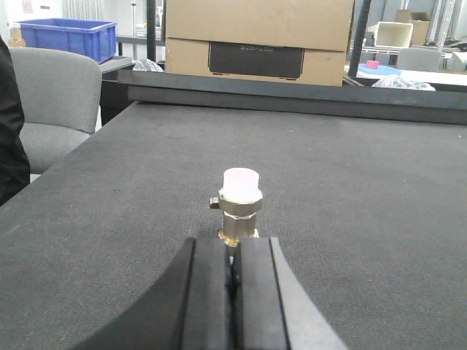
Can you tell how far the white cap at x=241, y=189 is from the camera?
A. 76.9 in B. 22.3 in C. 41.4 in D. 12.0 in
D.

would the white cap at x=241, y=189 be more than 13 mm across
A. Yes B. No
A.

